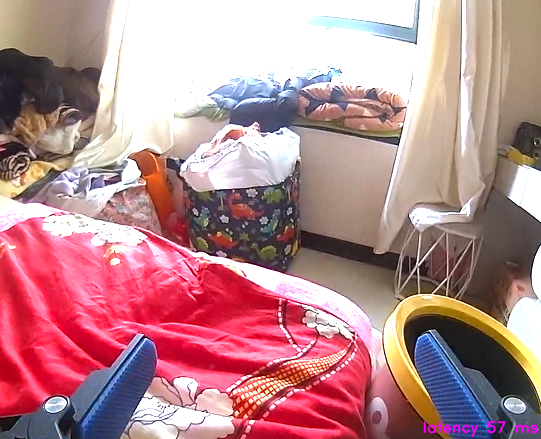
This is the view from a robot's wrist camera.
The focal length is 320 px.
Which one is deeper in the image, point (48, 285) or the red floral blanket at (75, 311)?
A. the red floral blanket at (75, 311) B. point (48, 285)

B

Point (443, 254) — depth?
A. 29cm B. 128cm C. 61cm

B

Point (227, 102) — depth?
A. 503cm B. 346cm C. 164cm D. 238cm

C

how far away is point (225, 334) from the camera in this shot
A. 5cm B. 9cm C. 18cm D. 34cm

D

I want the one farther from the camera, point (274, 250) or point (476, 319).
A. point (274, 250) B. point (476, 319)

A

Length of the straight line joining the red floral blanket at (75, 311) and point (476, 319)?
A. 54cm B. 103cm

A

